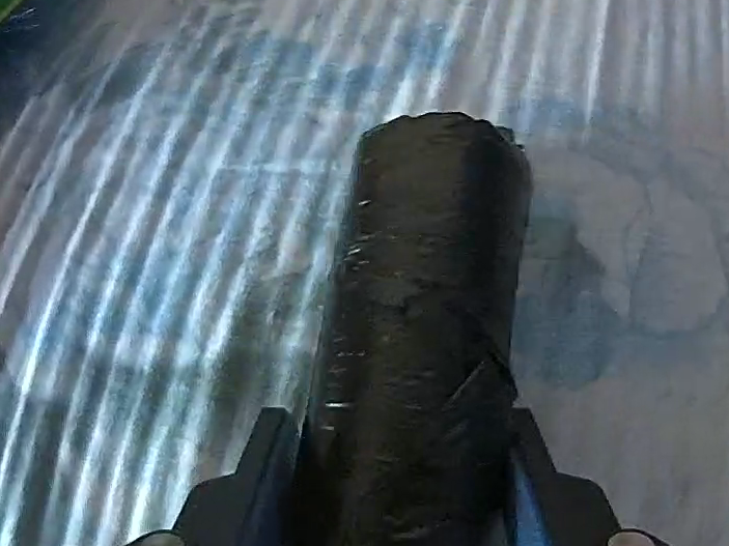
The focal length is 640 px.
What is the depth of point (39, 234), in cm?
15.8
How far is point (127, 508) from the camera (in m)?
0.13
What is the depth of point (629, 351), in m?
0.14
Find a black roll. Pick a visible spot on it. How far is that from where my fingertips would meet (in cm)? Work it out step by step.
Where the fingertips would meet: at (401, 434), depth ≈ 12.9 cm
Black roll: at (399, 480), depth ≈ 9.8 cm
Ahead = object depth - fingertip depth = 9.8 - 12.9 = -3.1 cm
Right of the fingertips ≈ -0.1 cm
Down from the fingertips ≈ -0.1 cm
Straight-line distance = √(ahead² + right² + down²) = √((-3.1)² + (-0.1)² + (-0.1)²) = 3.1 cm
